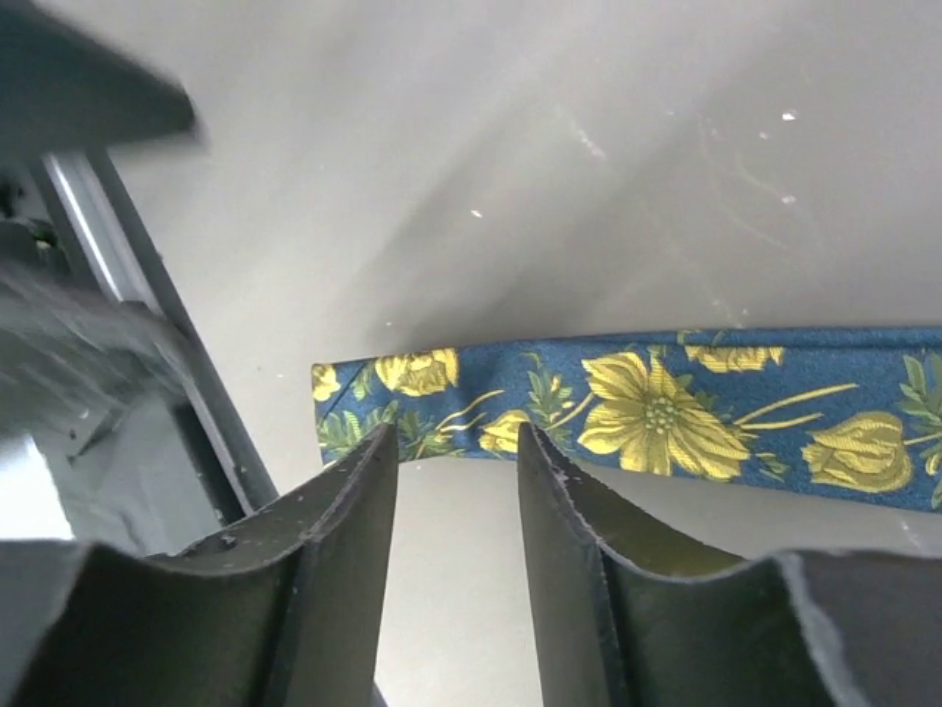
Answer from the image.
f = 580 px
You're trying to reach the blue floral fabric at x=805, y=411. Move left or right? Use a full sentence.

The lateral correction needed for the blue floral fabric is to the right.

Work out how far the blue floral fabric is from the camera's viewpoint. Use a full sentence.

The range from the camera to the blue floral fabric is 13.3 centimetres.

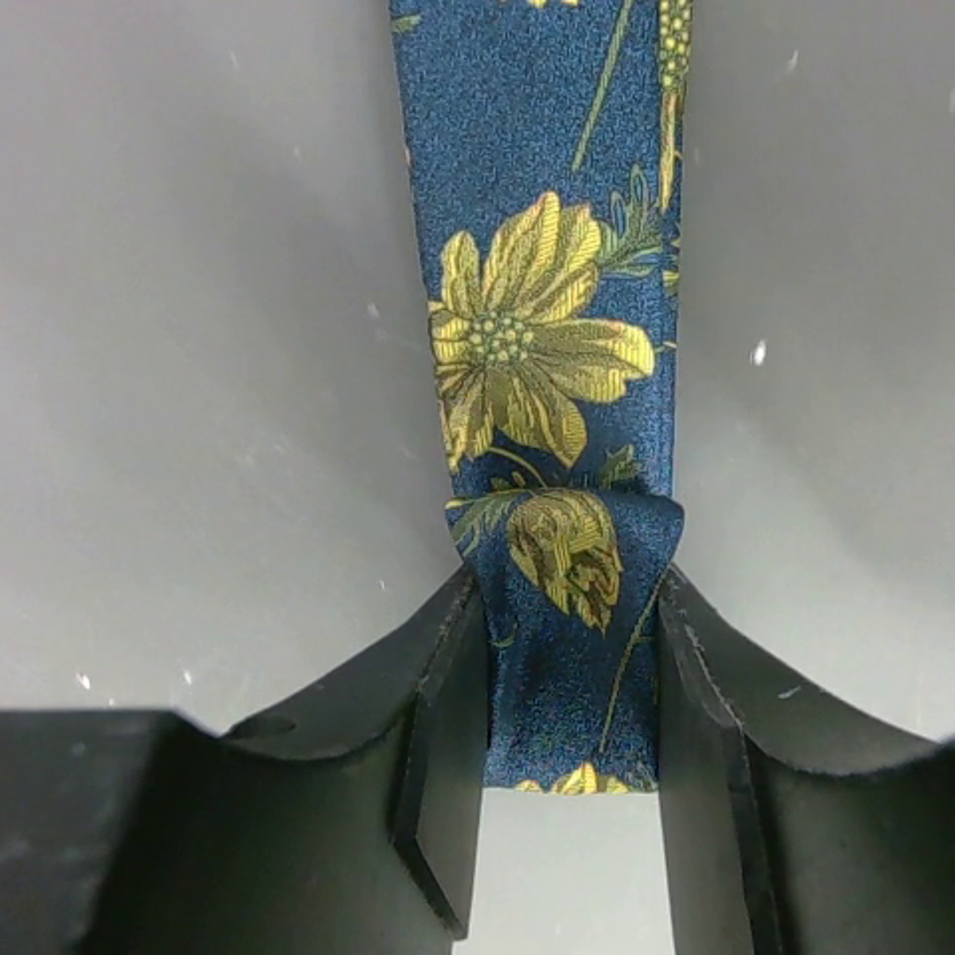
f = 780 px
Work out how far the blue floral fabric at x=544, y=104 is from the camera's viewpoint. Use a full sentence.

The range from the camera to the blue floral fabric is 10.5 centimetres.

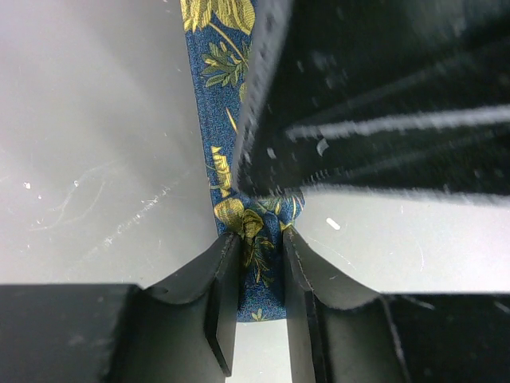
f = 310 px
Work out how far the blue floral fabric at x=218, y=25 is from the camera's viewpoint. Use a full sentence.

The range from the camera to the blue floral fabric is 11.6 centimetres.

